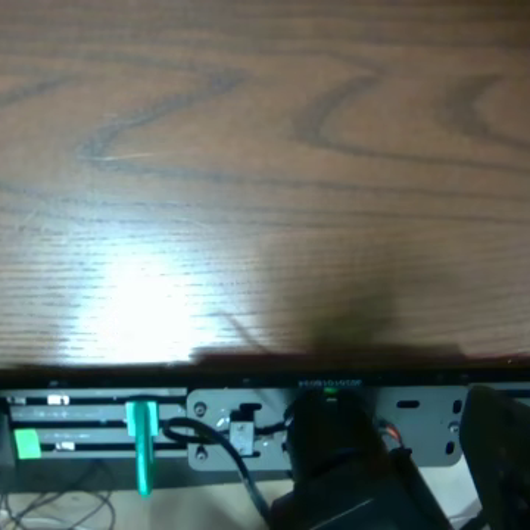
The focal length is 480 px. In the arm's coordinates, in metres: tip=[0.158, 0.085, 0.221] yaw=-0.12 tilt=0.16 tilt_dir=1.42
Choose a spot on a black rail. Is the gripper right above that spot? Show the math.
Black rail: at (181, 405)
Where the gripper would land: (208, 223)
Error right in the image ≈ -0.019 m
Error up in the image ≈ -0.128 m
Image right, in the arm's axes = (cos(yaw), sin(yaw)) = (cos(-0.12), sin(-0.12)) = (0.993, -0.120)
Image up, in the arm's axes = (-sin(yaw), cos(yaw)) = (0.120, 0.993)
Move = error right × image right + error up × image up = -0.019 × (0.993, -0.120) + (-0.128) × (0.120, 0.993) = (-0.034, -0.125) m
New position = tip + move = (0.158, 0.085) + (-0.034, -0.125) = (0.124, -0.040) m
Length of the move = √((-0.034)² + (-0.125)²) = 0.130 m
Lined up (within 0.02 m)? 0.130 ≥ 0.02, so no
